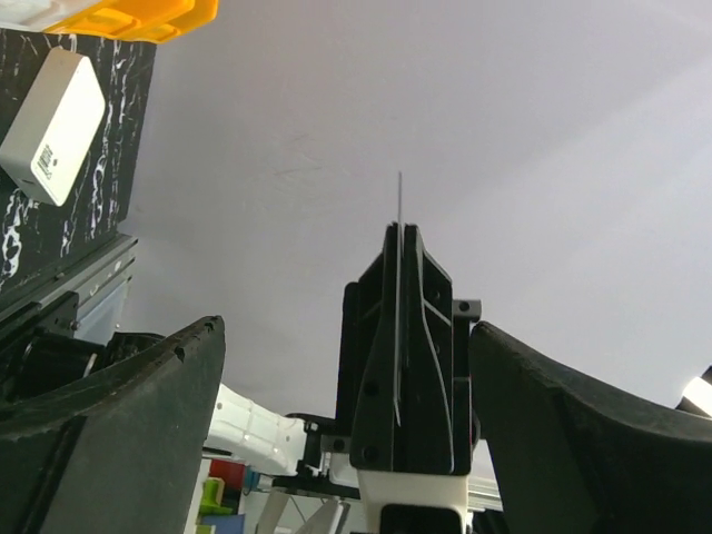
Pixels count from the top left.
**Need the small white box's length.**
11.0 centimeters

